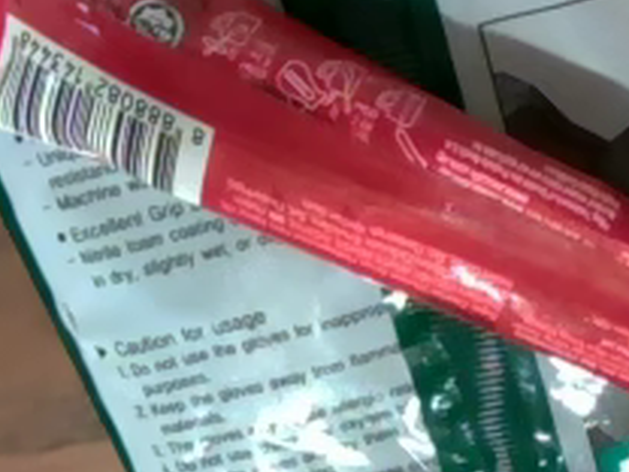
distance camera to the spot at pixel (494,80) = 13.2 cm
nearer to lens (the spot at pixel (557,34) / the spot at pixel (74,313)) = The spot at pixel (557,34)
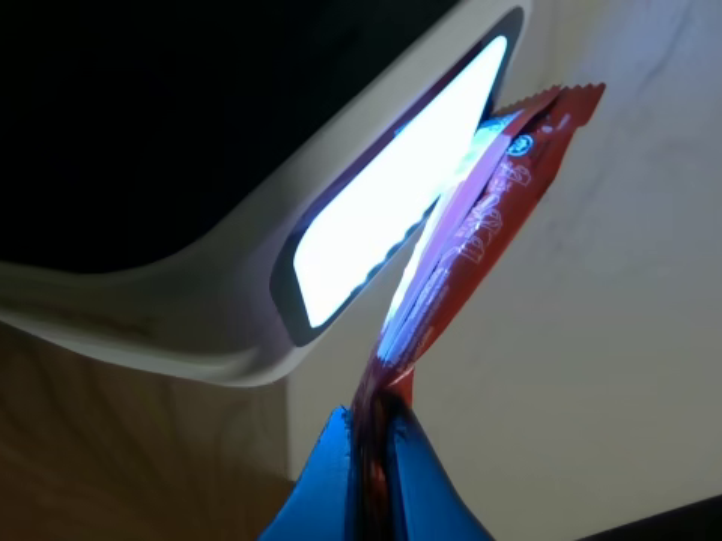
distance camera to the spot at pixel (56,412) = 14.8 cm
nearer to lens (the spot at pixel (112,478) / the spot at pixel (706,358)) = The spot at pixel (112,478)
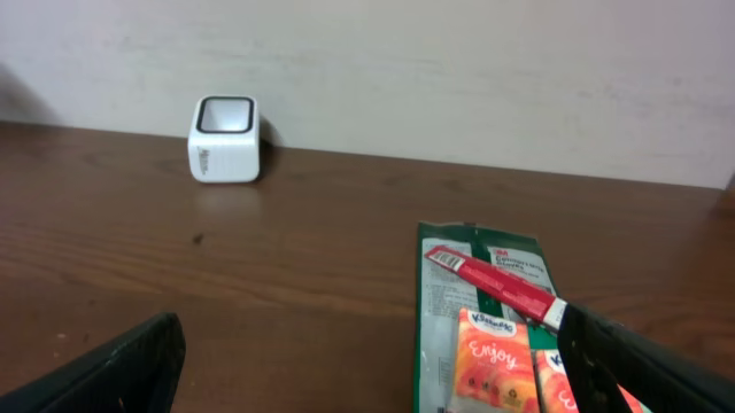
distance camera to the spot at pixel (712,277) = 40.4 cm
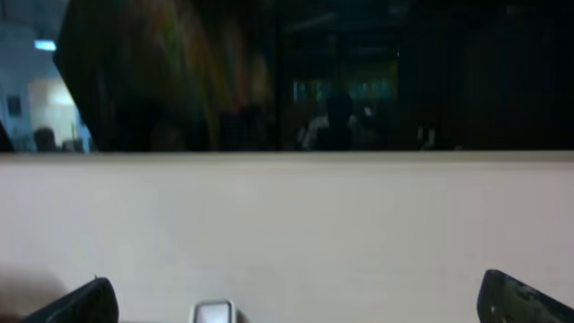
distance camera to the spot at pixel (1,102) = 80.4 cm
